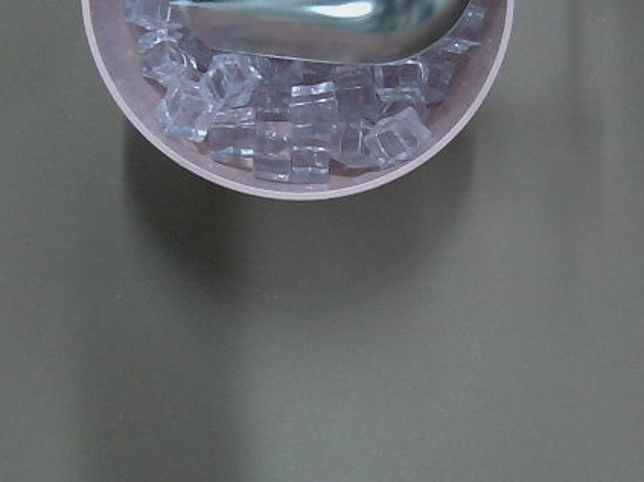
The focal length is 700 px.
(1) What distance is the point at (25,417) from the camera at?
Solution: roughly 402 mm
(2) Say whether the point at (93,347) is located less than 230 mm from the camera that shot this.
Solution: no
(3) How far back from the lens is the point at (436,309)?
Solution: roughly 407 mm
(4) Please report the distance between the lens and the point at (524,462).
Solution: roughly 401 mm
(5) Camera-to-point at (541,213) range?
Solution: roughly 411 mm
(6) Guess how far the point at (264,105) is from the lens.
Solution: roughly 360 mm
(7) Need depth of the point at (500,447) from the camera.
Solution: roughly 401 mm
